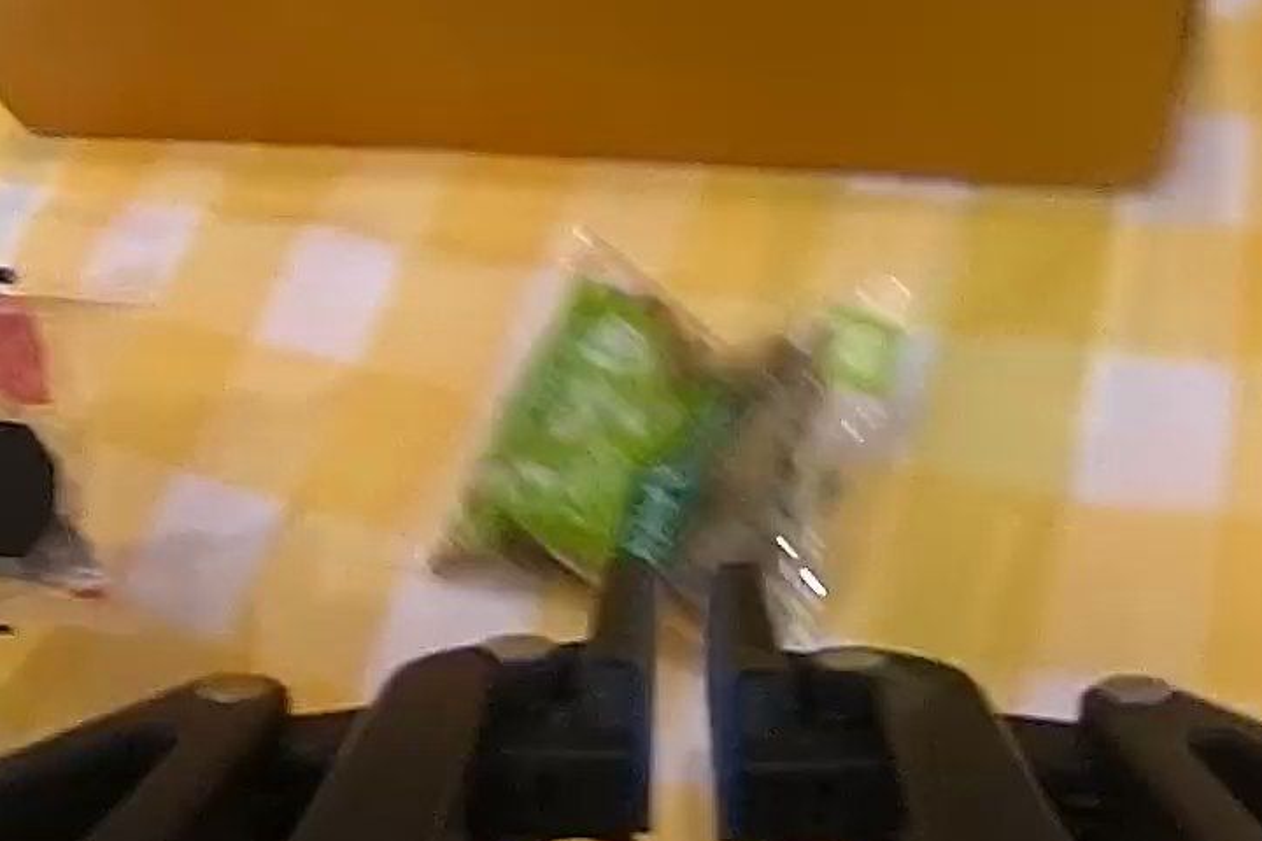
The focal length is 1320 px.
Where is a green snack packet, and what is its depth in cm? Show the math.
Position in the image: (607, 395)
Edges: (517, 556), (663, 298)
Size in the image = sqrt((663 - 517)**2 + (556 - 298)**2) = 296 px
Physical size ~ 5.1 cm
Depth = focal length * physical size / size in the image = 1320 * 5.1 / 296 = 22.7 cm
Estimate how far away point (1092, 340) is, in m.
0.232
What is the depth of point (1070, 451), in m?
0.221
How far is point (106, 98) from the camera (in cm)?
30.5
